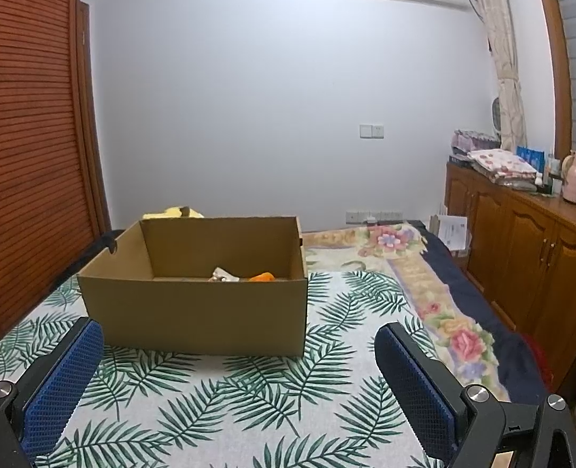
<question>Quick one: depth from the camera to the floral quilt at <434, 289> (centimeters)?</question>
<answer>107.3 cm</answer>
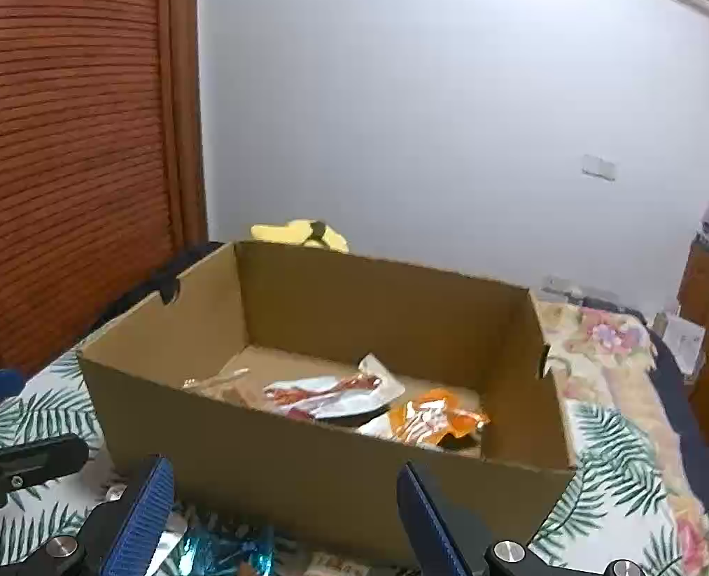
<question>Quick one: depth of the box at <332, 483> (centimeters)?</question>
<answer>22.3 cm</answer>
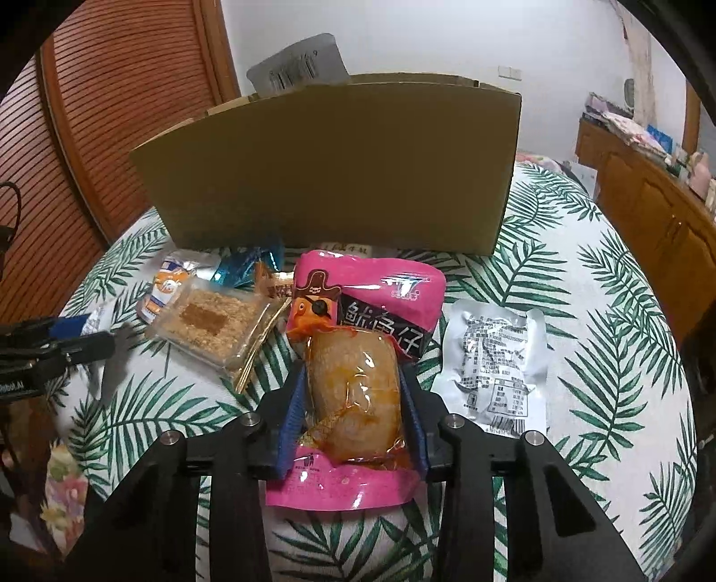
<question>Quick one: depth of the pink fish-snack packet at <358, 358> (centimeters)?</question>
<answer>10.0 cm</answer>
